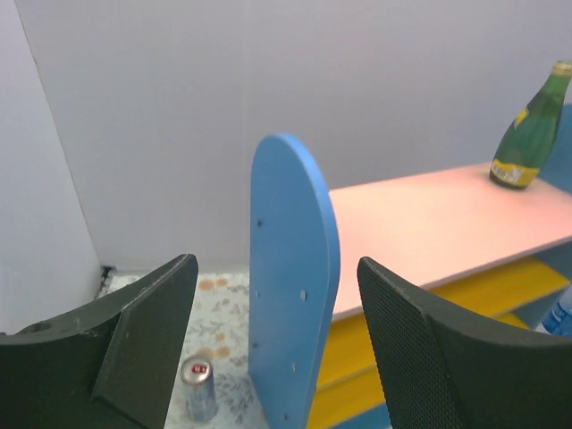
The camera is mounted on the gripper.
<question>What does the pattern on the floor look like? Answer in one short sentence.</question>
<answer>The floor is pale with a speckled pattern of irregular grey and brownish patches.</answer>
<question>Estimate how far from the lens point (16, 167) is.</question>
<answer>57.4 centimeters</answer>
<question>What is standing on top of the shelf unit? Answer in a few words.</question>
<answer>a green bottle</answer>
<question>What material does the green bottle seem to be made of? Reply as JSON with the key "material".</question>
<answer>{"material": "glass"}</answer>
